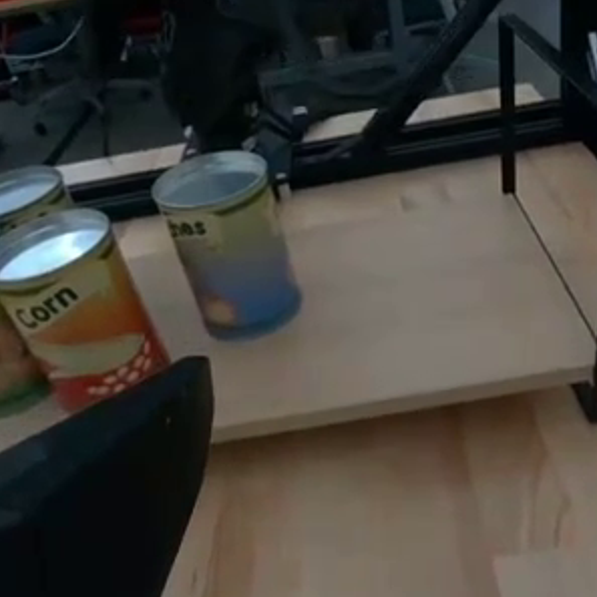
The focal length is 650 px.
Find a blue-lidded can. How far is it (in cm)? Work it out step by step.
Pixel: (212, 193)
Endpoints: (203, 154), (250, 335)
Size in pixels = sqrt((250 - 203)**2 + (335 - 154)**2) = 187 px
Physical size ~ 11.2 cm
Distance from the camera = focal length * physical size / size in pixels = 650 * 11.2 / 187 = 38.9 cm
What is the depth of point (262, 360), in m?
0.390
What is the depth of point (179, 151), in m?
0.798
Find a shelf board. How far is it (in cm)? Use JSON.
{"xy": [439, 324], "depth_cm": 39.2}
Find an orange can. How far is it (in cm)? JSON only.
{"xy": [55, 268], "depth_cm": 32.0}
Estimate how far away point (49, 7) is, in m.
2.601
